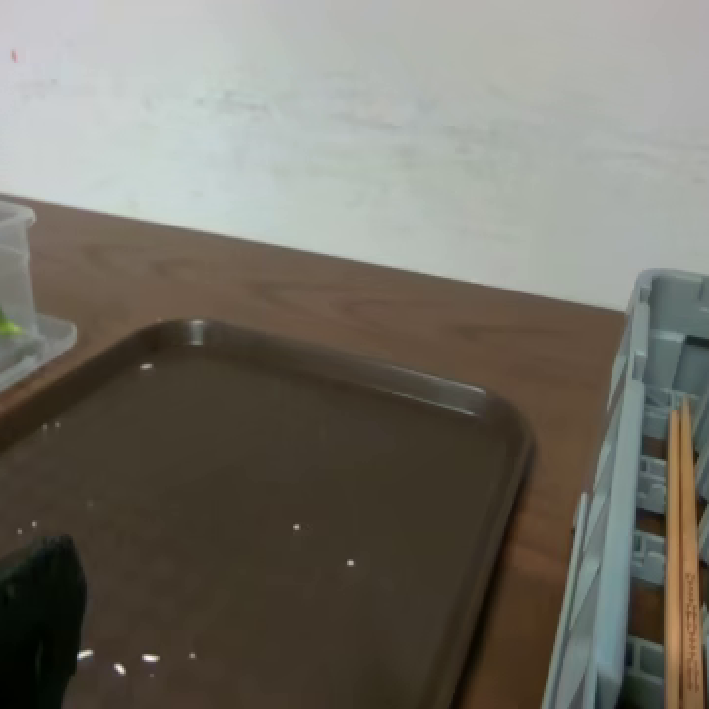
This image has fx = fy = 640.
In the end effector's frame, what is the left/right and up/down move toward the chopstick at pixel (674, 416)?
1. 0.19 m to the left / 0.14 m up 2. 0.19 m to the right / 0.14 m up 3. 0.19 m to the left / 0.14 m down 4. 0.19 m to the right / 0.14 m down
4
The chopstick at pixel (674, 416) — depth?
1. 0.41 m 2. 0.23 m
1
